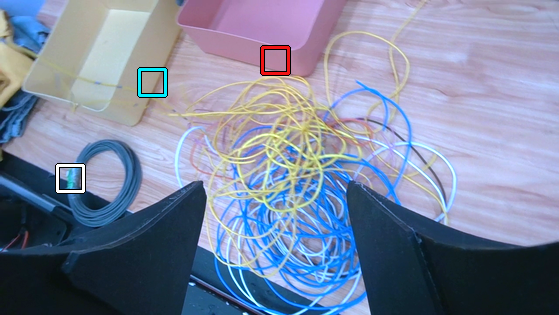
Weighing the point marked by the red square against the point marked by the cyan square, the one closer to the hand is the point marked by the red square.
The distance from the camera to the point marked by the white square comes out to 40 centimetres.
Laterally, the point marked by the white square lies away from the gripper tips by 30 centimetres left.
